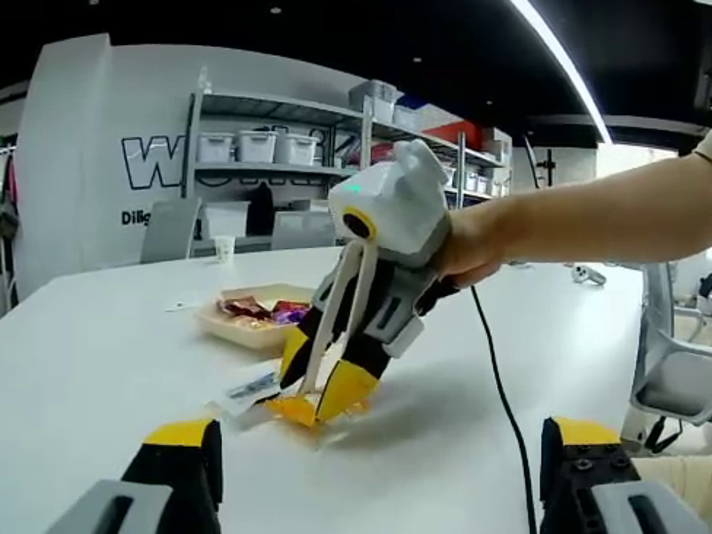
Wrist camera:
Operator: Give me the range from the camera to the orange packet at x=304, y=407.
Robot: Around 21.4 cm.
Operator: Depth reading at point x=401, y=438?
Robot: Around 20.6 cm.
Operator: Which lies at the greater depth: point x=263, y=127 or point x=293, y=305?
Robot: Farther: point x=263, y=127
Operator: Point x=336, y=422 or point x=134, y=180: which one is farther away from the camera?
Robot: Point x=134, y=180 is more distant.
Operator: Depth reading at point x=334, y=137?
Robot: 330.0 cm.
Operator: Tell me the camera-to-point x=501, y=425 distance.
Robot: It's about 21.2 cm away.
